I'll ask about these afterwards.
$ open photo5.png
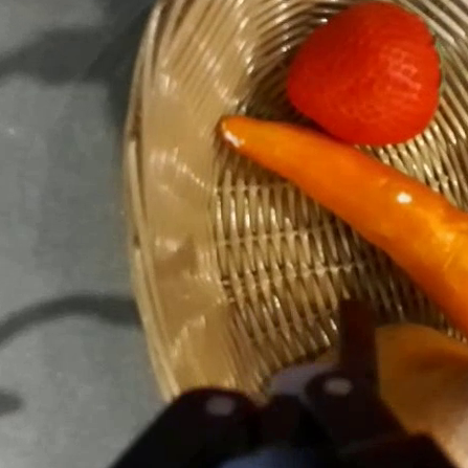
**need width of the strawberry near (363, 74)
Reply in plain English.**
About 1.8 inches.

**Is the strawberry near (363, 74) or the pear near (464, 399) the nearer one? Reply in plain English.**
Going with the pear.

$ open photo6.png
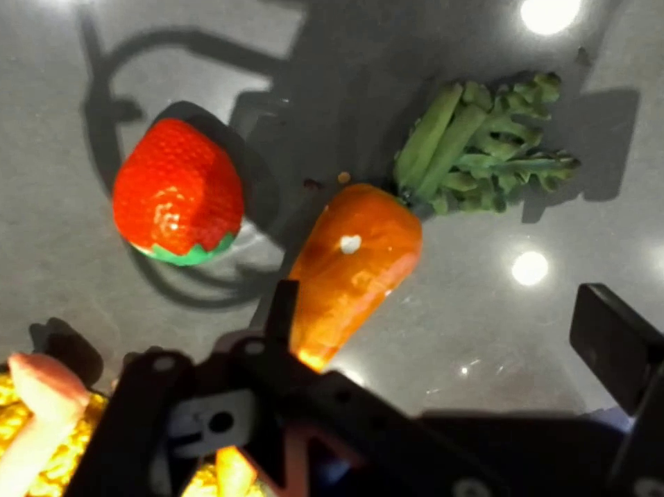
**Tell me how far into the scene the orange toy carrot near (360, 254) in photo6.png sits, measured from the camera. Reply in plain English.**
7.0 inches from the camera.

